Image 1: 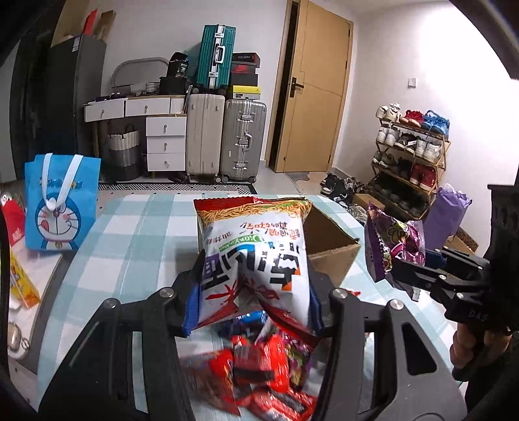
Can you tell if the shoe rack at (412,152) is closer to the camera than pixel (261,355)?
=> No
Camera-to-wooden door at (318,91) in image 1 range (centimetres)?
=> 194.3
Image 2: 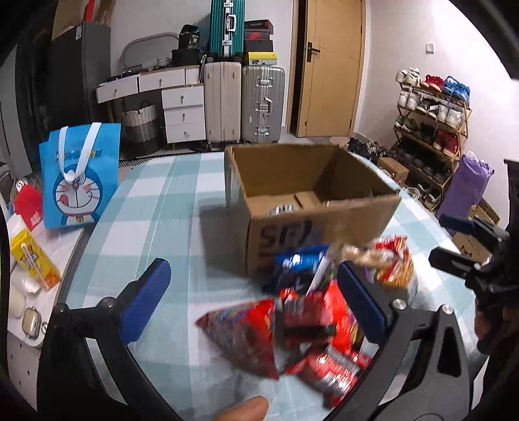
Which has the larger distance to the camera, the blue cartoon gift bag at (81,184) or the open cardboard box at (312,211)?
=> blue cartoon gift bag
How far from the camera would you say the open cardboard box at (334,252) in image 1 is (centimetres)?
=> 22.9
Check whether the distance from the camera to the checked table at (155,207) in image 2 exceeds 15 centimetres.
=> Yes
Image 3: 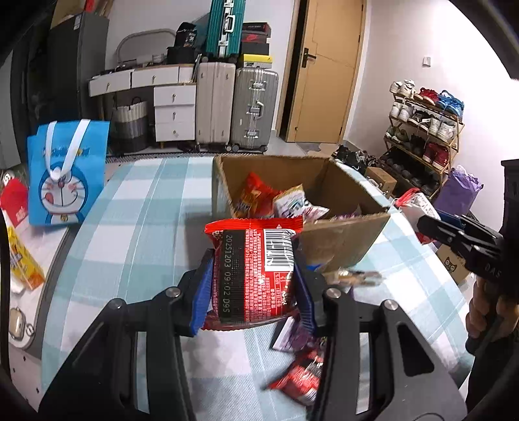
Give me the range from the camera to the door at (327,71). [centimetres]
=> 174.7
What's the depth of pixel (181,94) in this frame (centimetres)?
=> 134.1
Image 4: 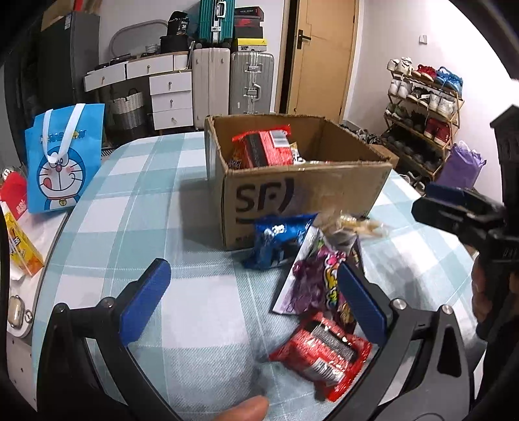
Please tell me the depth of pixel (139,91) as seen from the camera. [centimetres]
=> 146.6
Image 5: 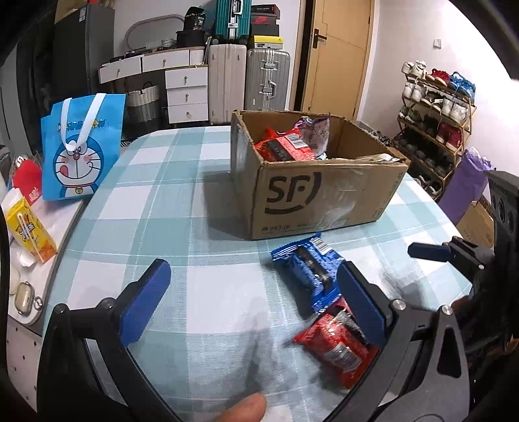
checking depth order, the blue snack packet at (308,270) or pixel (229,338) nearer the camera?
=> pixel (229,338)
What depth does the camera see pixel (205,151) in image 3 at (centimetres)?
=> 165.8
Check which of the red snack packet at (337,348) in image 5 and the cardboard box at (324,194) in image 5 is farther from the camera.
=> cardboard box
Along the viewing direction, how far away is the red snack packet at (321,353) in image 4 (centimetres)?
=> 11.0
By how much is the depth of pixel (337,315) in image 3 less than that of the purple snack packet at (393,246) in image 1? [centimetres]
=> 7.8
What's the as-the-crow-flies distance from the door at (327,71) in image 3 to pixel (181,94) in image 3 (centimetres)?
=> 157.7
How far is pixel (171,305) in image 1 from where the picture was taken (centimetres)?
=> 6.8
